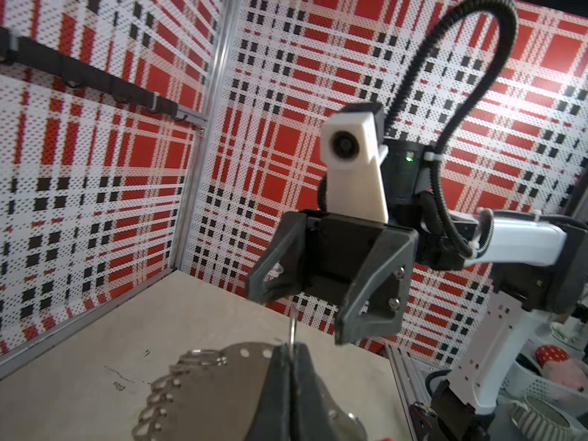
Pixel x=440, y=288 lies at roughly 75 cm from the camera.
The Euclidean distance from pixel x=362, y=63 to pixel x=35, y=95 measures 69 cm.
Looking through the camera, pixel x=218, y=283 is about 86 cm away.
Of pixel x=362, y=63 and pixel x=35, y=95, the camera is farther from pixel x=362, y=63.
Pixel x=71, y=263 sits 51 cm from the camera.
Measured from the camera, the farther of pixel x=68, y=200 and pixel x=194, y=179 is pixel x=194, y=179.
